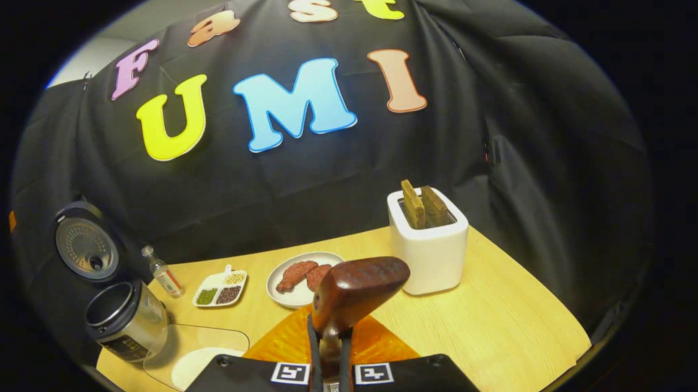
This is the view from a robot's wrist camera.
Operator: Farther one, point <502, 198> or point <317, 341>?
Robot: point <502, 198>
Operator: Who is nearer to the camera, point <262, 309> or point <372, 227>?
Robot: point <262, 309>
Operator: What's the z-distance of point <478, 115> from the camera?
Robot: 670 mm
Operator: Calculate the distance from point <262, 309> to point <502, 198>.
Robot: 857 mm
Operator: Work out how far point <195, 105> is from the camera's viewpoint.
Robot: 533 mm
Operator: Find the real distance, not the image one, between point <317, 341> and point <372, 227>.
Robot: 678 mm
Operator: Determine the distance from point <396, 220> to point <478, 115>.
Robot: 660 mm
